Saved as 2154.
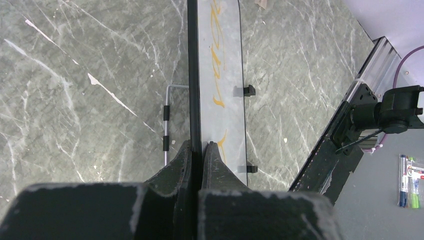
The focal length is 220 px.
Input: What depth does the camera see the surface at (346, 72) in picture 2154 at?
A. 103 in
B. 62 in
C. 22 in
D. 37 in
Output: C
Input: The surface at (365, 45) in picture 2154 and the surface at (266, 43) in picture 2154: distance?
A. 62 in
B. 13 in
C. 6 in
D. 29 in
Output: B
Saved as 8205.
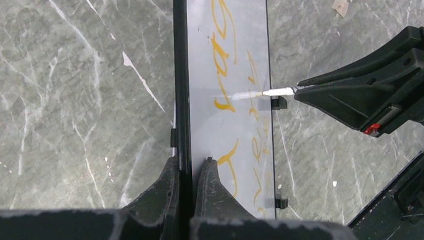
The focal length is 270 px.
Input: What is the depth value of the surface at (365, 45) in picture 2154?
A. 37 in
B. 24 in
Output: B
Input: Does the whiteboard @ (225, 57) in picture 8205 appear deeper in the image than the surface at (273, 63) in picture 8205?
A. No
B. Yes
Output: A
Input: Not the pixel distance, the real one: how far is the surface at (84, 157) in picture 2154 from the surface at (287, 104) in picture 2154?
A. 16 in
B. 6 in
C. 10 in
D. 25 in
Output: A
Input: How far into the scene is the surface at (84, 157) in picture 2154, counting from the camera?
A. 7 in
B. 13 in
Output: B
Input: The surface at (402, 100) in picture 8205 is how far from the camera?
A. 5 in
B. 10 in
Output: B
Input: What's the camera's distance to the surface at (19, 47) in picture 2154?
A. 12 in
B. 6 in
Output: A
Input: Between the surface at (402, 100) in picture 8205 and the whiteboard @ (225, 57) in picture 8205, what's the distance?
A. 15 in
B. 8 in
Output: B
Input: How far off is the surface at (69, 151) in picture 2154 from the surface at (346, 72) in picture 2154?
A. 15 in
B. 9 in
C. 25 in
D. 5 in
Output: C
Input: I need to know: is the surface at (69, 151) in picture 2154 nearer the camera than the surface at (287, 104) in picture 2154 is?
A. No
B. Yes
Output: B
